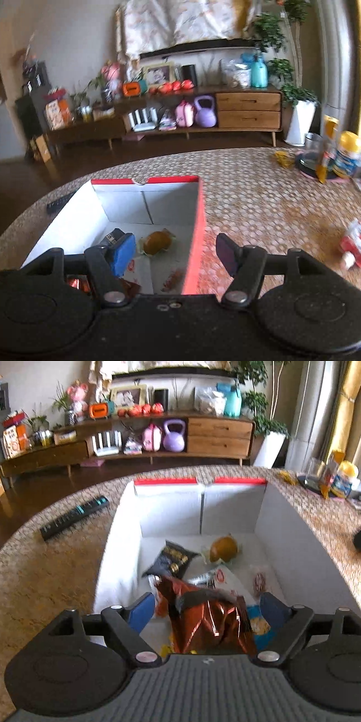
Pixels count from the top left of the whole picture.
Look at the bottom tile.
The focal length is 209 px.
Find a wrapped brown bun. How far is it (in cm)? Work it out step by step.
Position in the image: (224, 549)
Endpoints: (210, 549), (238, 549)
Size in pixels = 238 - 210 = 28 px
True size: about 4.2 cm
Depth = focal length * true size / size in pixels = 209 * 4.2 / 28 = 31.4 cm
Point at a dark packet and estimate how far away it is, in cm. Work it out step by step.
Position in the image: (172, 559)
Endpoints: (157, 556), (184, 575)
Size in pixels = sqrt((184 - 157)^2 + (575 - 556)^2) = 33 px
True size: about 4.3 cm
Depth = focal length * true size / size in pixels = 209 * 4.3 / 33 = 27.2 cm
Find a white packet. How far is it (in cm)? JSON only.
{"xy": [224, 578], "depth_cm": 24.5}
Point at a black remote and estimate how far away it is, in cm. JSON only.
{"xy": [74, 516], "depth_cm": 33.4}
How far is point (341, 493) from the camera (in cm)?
50.8
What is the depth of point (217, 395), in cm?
124.4
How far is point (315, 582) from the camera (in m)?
0.204
